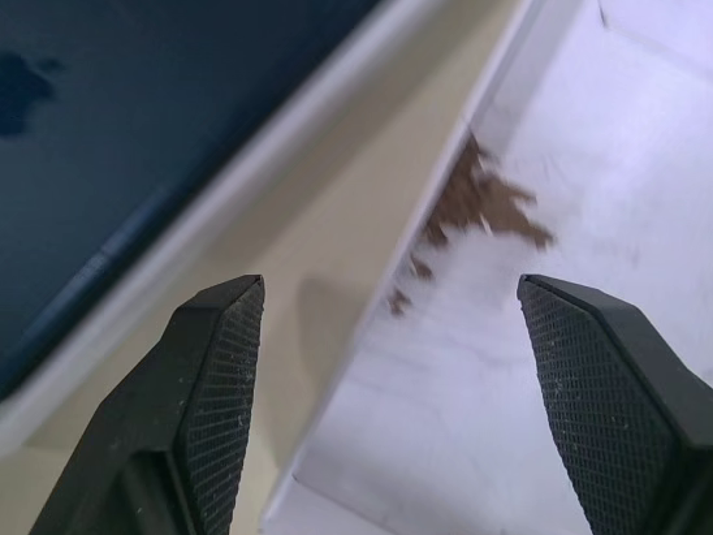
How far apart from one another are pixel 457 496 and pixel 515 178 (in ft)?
0.26

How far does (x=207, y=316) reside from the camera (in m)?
0.08

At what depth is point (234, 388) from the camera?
0.08 m

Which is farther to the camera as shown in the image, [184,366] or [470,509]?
[470,509]

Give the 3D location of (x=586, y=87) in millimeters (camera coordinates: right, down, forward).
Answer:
(56, -44, 124)

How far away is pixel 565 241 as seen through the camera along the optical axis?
126 mm

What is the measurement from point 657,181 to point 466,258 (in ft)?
0.17

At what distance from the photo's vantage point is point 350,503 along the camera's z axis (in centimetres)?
12.7

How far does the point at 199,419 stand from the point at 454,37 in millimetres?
104

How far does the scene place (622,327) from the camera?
2.89 inches

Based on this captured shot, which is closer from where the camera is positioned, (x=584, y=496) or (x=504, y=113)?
(x=584, y=496)

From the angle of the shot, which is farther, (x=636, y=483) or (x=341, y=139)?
(x=341, y=139)

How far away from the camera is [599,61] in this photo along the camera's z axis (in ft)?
0.41

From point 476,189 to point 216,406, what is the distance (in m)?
0.08

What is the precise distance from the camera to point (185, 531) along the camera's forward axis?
64 mm

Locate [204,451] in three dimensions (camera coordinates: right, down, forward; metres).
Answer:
(-0.019, 0.024, 0.066)

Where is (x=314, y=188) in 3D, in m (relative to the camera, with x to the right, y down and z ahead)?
(-0.010, -0.019, 0.122)

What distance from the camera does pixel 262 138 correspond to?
0.329ft

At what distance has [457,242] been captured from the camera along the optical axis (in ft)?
0.41
